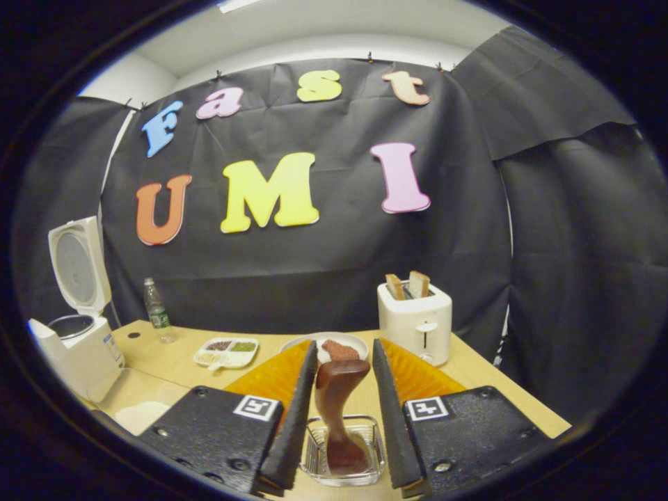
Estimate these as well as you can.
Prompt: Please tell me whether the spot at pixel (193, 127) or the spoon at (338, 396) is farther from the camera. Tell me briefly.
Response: It's the spot at pixel (193, 127).

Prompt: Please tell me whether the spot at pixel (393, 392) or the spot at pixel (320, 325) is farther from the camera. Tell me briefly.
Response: It's the spot at pixel (320, 325).

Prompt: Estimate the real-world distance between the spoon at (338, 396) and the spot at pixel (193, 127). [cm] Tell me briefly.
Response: I get 115.5 cm.

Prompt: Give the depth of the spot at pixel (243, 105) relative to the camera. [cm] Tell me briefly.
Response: About 73.0 cm.

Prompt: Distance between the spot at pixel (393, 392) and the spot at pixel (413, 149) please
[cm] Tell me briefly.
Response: approx 83.3 cm

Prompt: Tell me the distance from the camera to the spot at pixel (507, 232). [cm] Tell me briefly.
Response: Roughly 67.2 cm.

